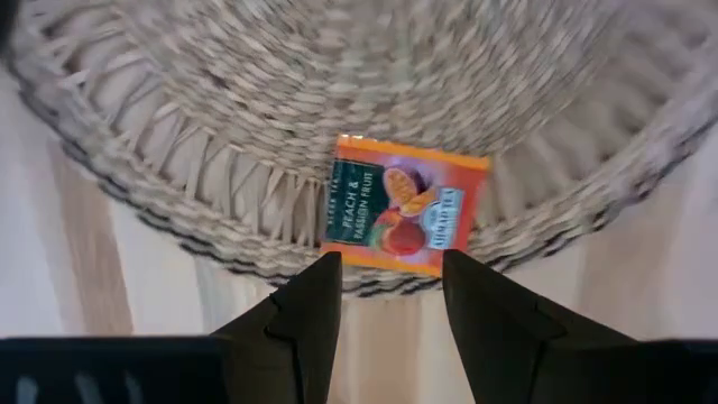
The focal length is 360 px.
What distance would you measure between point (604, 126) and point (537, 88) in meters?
0.04

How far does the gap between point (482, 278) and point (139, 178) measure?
18.4 cm

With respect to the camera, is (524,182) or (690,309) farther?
(690,309)

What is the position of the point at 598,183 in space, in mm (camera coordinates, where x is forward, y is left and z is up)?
(189, -124, 12)

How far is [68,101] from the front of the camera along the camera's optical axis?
0.594 ft

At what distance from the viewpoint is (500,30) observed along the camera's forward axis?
0.17 meters

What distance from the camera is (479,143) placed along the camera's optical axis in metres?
0.18

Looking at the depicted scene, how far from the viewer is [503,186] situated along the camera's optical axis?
7.48 inches

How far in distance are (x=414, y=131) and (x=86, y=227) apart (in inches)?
7.49

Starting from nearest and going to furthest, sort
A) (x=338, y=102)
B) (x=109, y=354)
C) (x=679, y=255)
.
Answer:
(x=109, y=354) → (x=338, y=102) → (x=679, y=255)

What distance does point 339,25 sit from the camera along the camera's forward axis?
170 mm

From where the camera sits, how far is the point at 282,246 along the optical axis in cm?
20.2

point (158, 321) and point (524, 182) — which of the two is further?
point (158, 321)

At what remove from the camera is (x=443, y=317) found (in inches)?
8.53

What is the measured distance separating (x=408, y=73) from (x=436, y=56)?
1.5 cm

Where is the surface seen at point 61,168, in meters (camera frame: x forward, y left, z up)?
(0.195, 0.163, 0.020)

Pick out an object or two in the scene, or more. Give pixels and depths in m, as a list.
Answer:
- red-orange tea sachet (405, 207): 0.191 m

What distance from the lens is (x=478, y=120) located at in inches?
7.16
